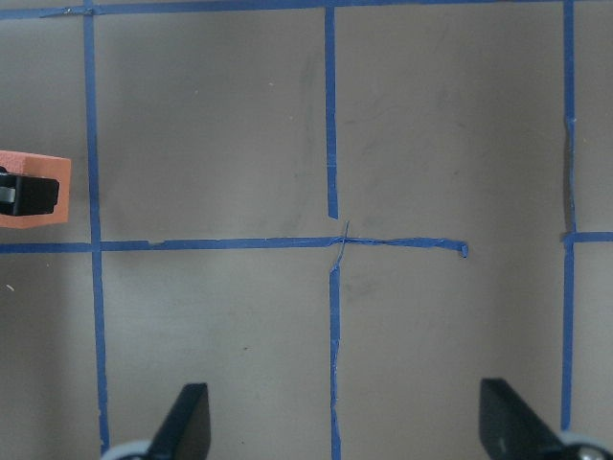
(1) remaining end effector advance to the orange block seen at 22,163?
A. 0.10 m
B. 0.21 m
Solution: B
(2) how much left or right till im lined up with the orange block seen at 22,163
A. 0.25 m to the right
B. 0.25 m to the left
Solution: B
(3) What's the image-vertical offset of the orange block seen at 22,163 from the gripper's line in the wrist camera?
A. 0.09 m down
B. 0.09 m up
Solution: B
